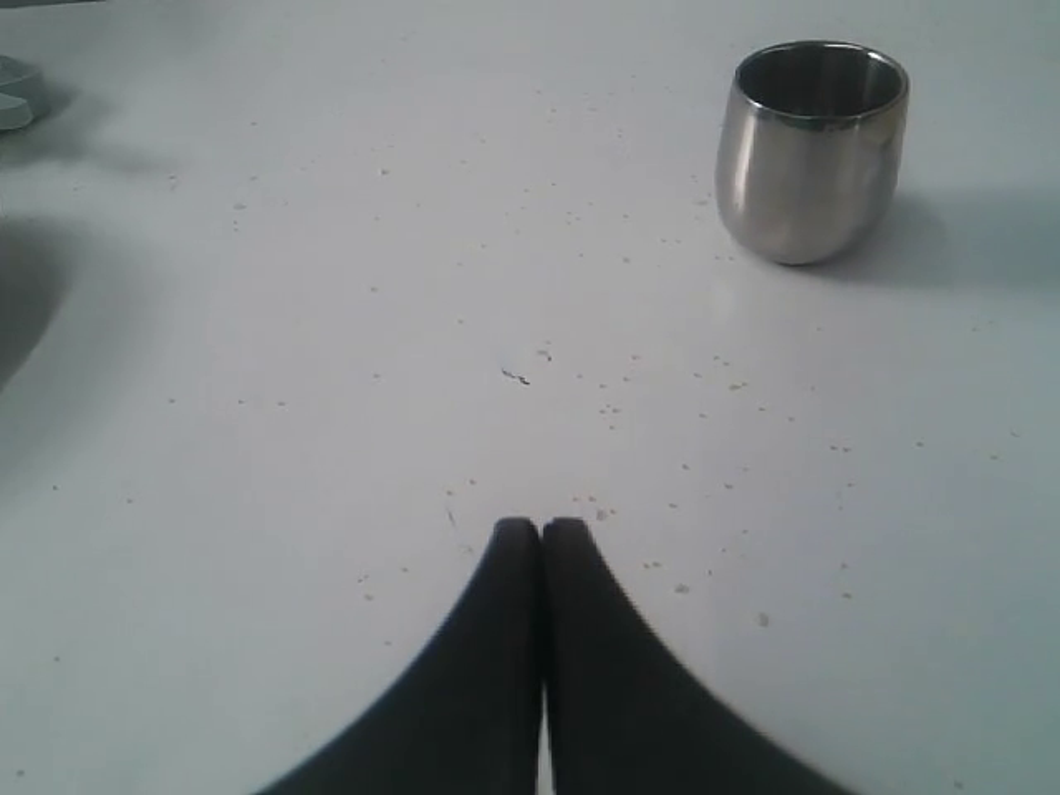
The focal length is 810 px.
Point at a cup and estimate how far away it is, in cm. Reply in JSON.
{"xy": [809, 149], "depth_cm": 31.5}
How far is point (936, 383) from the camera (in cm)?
30.7
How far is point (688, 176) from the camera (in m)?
0.421
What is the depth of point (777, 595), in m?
0.250
